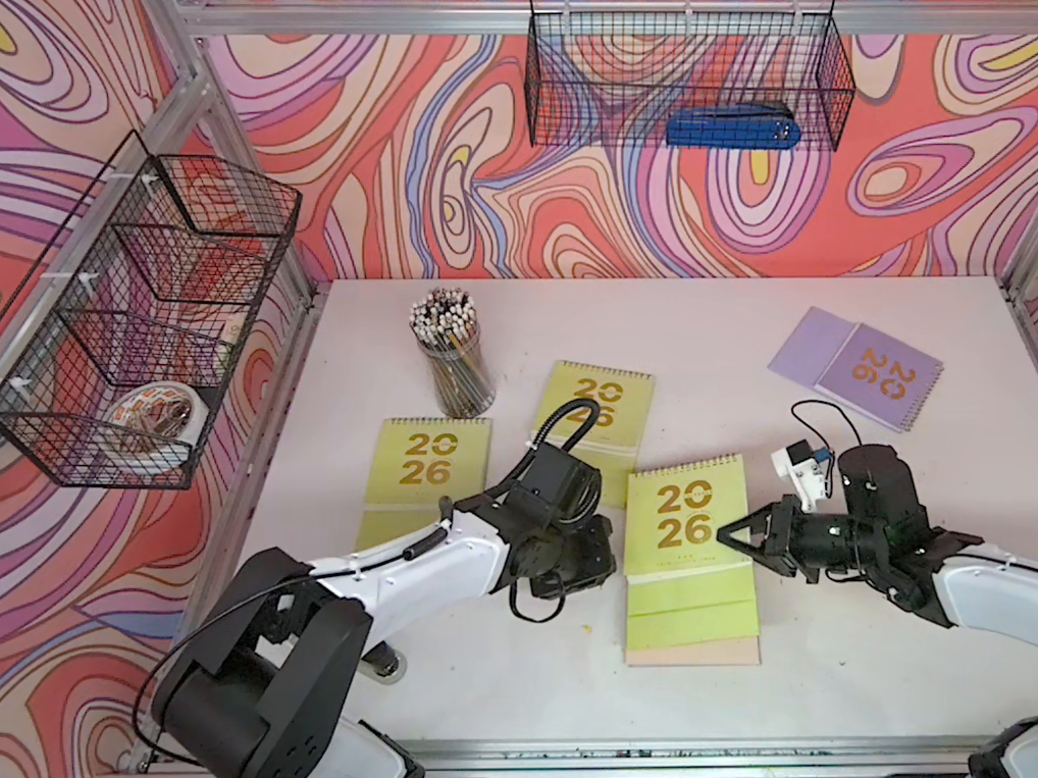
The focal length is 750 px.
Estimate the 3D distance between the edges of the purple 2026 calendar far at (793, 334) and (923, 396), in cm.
20.9
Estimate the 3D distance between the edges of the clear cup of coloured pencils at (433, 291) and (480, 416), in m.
0.196
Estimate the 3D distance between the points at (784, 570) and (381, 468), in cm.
54.4
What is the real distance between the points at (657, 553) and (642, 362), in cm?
33.4
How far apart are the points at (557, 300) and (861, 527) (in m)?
0.672
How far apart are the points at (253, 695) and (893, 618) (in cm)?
70.6
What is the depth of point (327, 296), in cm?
122.9
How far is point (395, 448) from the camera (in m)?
1.032
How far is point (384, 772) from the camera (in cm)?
62.3
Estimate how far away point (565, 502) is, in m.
0.735
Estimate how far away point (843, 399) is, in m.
1.072
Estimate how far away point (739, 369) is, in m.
1.111
